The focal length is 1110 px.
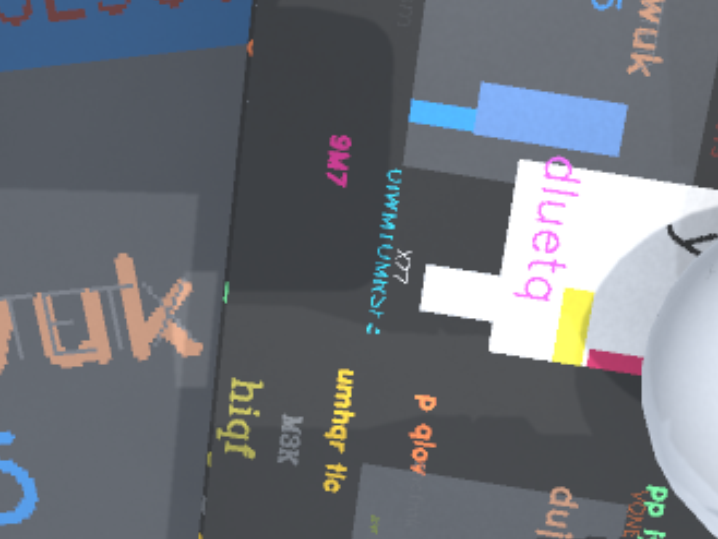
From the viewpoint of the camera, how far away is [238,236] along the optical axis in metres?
0.144

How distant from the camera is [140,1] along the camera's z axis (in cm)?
16.4

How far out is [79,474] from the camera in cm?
18.7

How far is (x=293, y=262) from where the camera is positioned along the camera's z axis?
0.144 m

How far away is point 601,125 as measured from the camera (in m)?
0.133

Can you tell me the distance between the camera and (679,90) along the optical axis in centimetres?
13.0

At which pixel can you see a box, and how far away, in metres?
(609, 88), 0.132 metres
